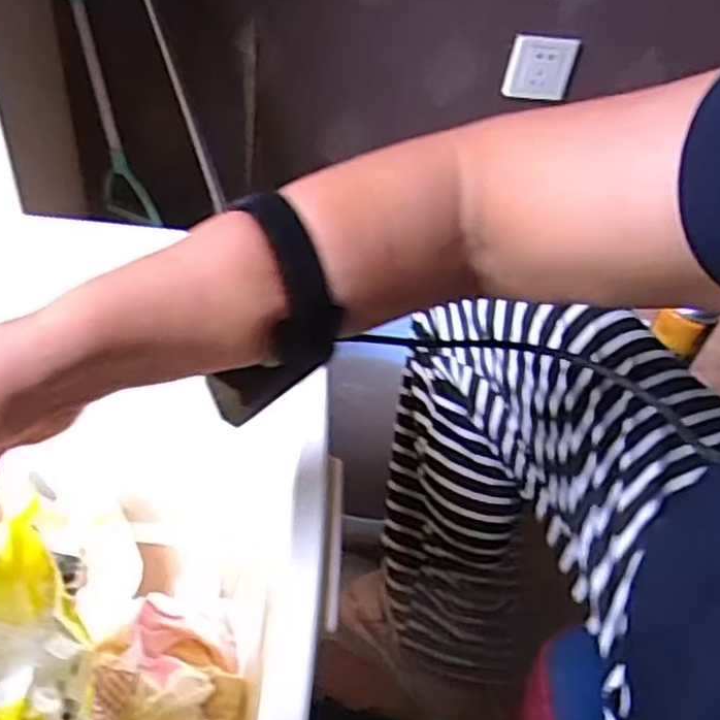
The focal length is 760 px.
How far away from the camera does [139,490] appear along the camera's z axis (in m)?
0.850

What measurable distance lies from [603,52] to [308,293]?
90.0cm

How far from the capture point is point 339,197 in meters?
0.335

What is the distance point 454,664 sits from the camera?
28.03 inches

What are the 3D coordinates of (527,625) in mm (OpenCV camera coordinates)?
(147, 233, 707)

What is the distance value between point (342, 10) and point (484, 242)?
2.886 feet

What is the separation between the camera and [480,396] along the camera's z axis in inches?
24.42

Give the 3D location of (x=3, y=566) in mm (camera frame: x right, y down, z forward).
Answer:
(-195, 112, 414)

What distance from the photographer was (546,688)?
554 mm

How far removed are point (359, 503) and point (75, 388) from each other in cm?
59.9

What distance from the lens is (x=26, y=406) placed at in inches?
12.07

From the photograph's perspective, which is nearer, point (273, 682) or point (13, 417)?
point (13, 417)

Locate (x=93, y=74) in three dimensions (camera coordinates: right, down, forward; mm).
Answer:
(-364, -389, 995)

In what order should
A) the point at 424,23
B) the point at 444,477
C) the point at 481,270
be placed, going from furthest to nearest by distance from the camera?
the point at 424,23
the point at 444,477
the point at 481,270

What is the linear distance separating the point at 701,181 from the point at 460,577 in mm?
495

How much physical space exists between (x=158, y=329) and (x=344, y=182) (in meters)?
0.105

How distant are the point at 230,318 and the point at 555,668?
378 millimetres

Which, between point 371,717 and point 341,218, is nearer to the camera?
point 341,218

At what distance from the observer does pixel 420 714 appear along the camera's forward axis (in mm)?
747

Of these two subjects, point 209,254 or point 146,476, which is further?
point 146,476

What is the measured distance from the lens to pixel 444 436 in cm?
65.5

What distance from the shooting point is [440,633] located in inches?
28.15

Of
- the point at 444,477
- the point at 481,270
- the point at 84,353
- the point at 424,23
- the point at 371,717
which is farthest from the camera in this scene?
the point at 424,23
